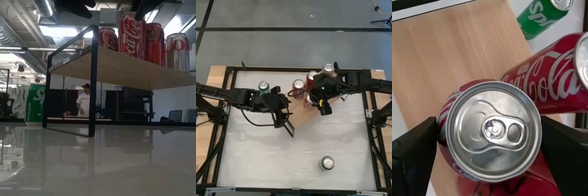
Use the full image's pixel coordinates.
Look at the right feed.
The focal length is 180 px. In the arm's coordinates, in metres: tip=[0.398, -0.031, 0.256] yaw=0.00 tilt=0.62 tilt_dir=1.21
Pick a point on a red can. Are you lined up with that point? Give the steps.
Red can: at (490, 131)
Where the gripper would land if lowered vertically: (486, 128)
Offset right in the image ≈ -0.001 m
Offset up in the image ≈ -0.002 m
Image right, in the arm's axes = (cos(yaw), sin(yaw)) = (cos(0.00), sin(0.00)) = (1.000, 0.000)
Image up, in the arm's axes = (-sin(yaw), cos(yaw)) = (0.000, 1.000)
Move = offset right * image right + offset up * image up = -0.001 * (1.000, 0.000) + (-0.002) * (0.000, 1.000) = (-0.001, -0.002) m
Goal = tip + move = (0.398, -0.031) + (-0.001, -0.002) = (0.397, -0.033) m
Length of the move = sqrt((-0.001)^2 + (-0.002)^2) = 0.002 m
Lined up (within 0.02 m)? 0.002 < 0.02, so yes
